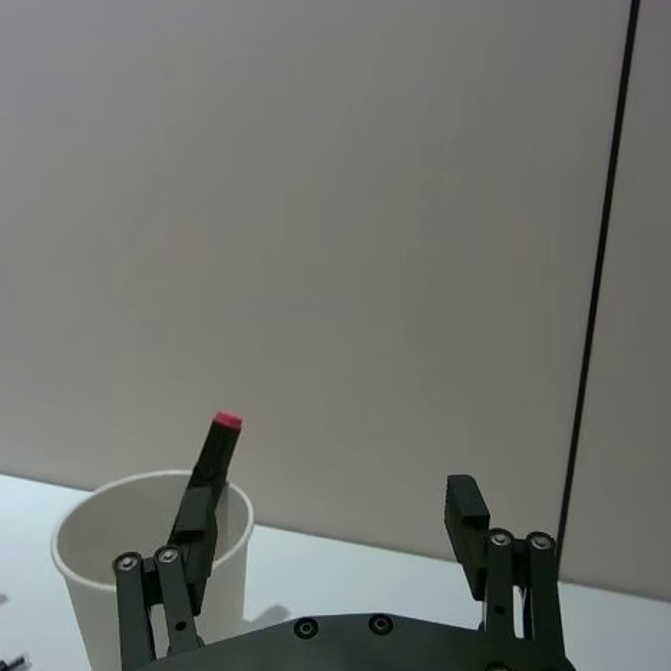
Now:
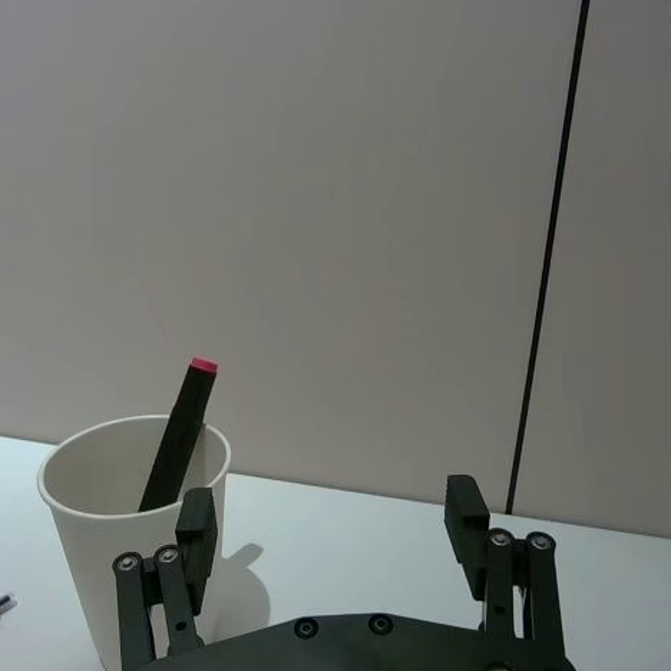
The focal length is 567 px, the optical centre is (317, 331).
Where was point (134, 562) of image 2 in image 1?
on the gripper
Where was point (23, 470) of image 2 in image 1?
[46, 519]
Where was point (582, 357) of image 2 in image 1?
[631, 411]
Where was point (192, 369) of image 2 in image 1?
[216, 424]
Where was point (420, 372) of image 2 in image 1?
[455, 424]
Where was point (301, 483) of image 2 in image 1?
[330, 538]
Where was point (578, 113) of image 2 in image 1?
[621, 156]
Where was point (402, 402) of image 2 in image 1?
[435, 455]
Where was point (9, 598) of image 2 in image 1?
[23, 660]
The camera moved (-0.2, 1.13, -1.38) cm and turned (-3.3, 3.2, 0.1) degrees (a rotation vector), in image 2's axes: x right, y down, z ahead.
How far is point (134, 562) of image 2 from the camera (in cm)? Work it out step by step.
Match in image 1: it moves with the camera, so can't triangulate
Depth: about 14.0 cm
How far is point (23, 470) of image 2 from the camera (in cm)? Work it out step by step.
Match in image 1: (46, 519)
Lens distortion: small
Corrected for the turn = (46, 519) rotated by (3.3, -3.2, -0.1) degrees = (11, 489)
Disparity in y = 489 - 470 = 19 px
Pixels from centre = 489 - 331 = 158 px
Depth = (focal length * move down - pixels from centre * move ahead) / disparity = (567 * 1.13 - 158 * (-1.38)) / 19 = (640.71 - (-218.04)) / 19 = 858.75 / 19 = 45.2 cm
